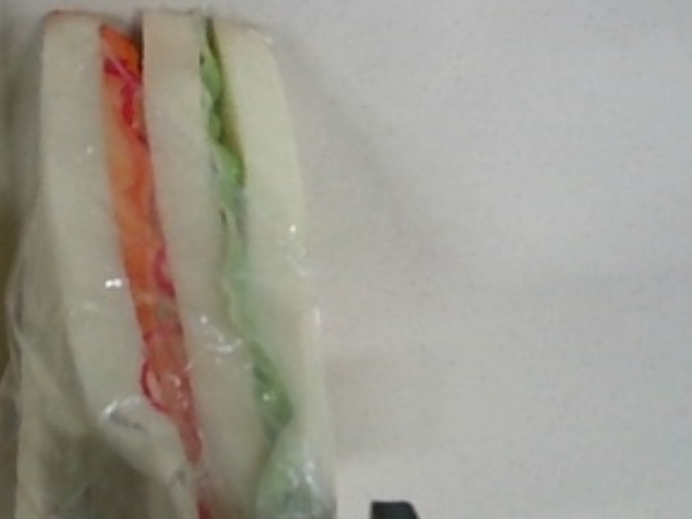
What's the depth to point (496, 282)?
=> The distance from the camera to point (496, 282) comes out to 23.4 centimetres.
Can you measure point (176, 63) to point (604, 294)?
=> distance from point (176, 63) to point (604, 294) is roughly 12.6 centimetres
If you stretched a string from point (527, 111) straight to point (496, 282), how long would it be?
=> The vector from point (527, 111) to point (496, 282) has a length of 4.3 centimetres.
Estimate the distance that separates point (671, 128) and point (395, 510).
=> distance from point (671, 128) to point (395, 510) is roughly 12.2 centimetres
